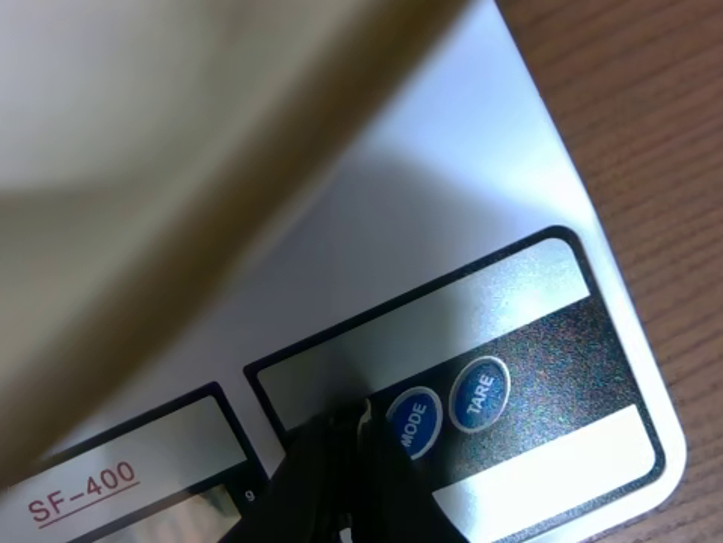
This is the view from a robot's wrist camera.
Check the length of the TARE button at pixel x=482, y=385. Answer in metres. 0.016 metres, roughly.
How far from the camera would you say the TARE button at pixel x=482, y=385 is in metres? It's 0.094 metres away.
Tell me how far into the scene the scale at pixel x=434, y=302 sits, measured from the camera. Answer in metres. I'd say 0.093 metres.
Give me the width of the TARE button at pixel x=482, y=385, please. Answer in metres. Close to 0.011 metres.
